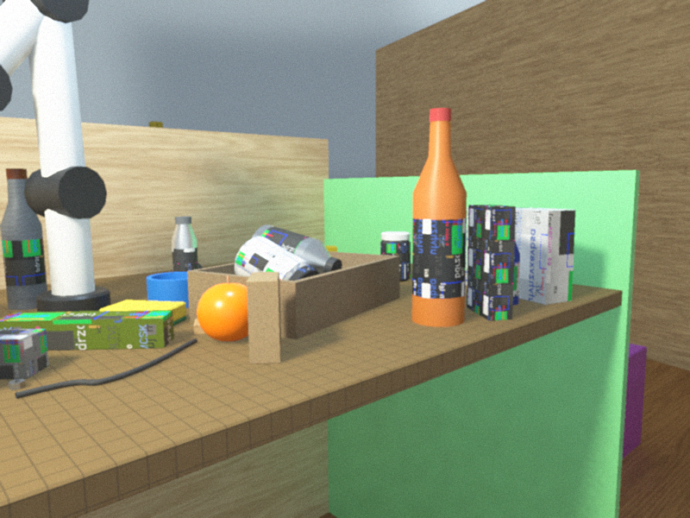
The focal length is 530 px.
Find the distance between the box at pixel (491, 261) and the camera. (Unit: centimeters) 76.6
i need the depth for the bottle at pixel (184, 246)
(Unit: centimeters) 98.8
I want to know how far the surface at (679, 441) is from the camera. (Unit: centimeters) 218.8
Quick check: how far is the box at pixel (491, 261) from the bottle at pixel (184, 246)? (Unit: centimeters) 55.4
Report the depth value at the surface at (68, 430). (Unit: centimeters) 43.8
